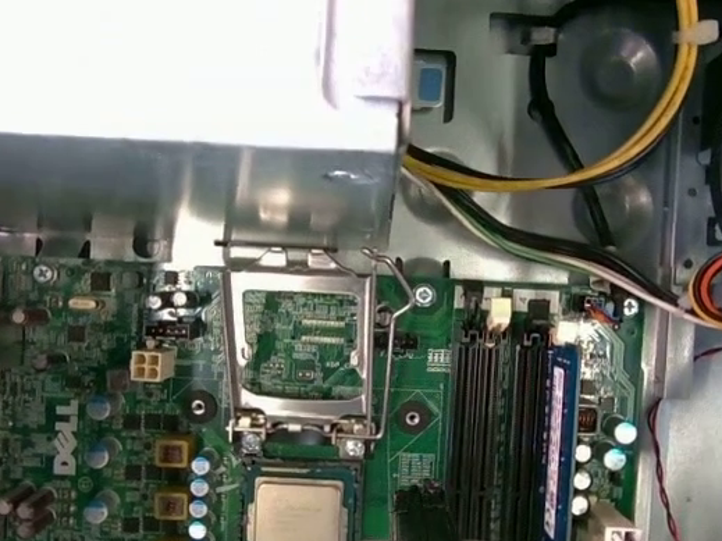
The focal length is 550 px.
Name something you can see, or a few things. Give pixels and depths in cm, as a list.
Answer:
- cpu [299, 523]: 18.6 cm
- memory stick [564, 430]: 16.3 cm
- power supply box [155, 53]: 5.4 cm

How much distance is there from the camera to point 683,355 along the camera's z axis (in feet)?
0.636

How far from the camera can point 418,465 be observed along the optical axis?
19.1cm

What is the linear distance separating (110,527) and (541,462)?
0.503ft

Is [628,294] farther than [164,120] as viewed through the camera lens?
Yes

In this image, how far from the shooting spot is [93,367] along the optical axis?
7.75 inches

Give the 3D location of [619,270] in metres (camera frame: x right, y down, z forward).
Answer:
(0.088, 0.000, 0.183)

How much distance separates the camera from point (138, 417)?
19.5 cm

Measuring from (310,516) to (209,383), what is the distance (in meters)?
0.058

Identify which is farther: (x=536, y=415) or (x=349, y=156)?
(x=536, y=415)

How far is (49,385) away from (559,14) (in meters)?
0.229

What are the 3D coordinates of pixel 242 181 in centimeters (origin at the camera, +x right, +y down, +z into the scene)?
(-1.6, -1.2, 7.4)

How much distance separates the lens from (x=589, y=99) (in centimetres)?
20.4

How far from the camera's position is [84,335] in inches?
7.74

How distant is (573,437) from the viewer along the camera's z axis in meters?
0.157

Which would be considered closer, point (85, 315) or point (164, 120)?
point (164, 120)

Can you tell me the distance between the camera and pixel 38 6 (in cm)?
5.4

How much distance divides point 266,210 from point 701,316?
14.6cm
